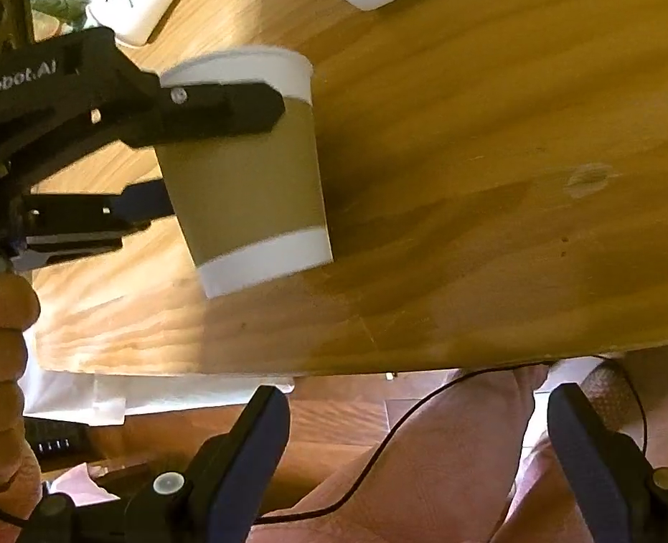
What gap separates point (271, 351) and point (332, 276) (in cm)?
5.4

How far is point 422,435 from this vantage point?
43.5 cm

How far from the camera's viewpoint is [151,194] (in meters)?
0.19

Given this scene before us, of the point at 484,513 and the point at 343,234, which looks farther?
the point at 484,513

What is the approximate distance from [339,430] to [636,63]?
1130mm

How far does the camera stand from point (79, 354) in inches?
16.34

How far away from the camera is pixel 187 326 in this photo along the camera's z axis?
26.7 centimetres

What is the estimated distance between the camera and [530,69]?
0.14 meters

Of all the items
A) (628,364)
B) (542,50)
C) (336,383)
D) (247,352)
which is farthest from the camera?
(336,383)

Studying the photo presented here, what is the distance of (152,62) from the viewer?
33.3 cm

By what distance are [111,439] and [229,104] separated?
9.071ft

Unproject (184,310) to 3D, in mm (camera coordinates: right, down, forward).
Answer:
(-96, 24, 270)

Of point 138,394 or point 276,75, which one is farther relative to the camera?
point 138,394

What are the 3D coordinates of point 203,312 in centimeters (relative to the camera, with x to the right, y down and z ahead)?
(-7.8, 2.4, 25.5)

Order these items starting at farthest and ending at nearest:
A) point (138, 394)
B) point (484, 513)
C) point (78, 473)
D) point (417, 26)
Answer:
point (78, 473) → point (138, 394) → point (484, 513) → point (417, 26)

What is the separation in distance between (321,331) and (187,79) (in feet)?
0.39

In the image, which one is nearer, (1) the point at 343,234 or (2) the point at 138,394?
(1) the point at 343,234

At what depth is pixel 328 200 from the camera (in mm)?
196

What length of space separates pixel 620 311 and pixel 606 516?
0.08m

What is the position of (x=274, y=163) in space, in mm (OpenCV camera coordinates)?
(-21, -36, 146)

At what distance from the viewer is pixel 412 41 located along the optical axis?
17.1 centimetres

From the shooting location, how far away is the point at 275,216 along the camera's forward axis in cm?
14.8

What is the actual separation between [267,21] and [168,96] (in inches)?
6.02
